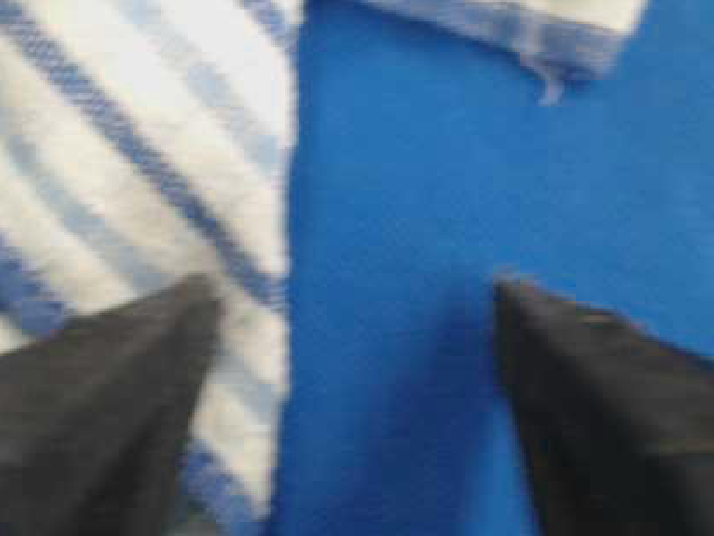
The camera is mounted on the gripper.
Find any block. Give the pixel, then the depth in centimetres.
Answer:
not found
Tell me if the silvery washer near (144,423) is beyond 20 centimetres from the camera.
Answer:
not visible
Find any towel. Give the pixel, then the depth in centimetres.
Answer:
(25,82), 15.9 centimetres
